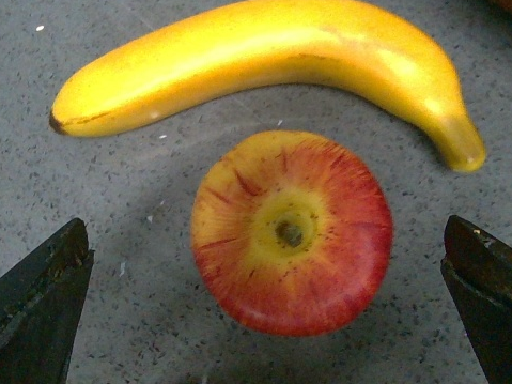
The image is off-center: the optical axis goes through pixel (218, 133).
### Output the position of the banana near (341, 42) relative to the camera: x, y, z in mm, axes x forward, y right, z up.
(183, 53, 39)

### Using a camera-centered coordinate system with x forward, y right, z up, where is the apple, in mm?
(133, 23, -27)

